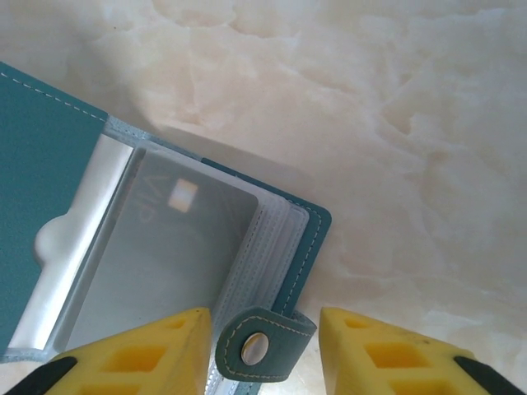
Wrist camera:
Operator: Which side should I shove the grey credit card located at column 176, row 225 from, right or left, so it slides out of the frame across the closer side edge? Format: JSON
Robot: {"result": "right"}
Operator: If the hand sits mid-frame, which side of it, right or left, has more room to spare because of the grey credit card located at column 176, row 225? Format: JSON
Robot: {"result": "right"}
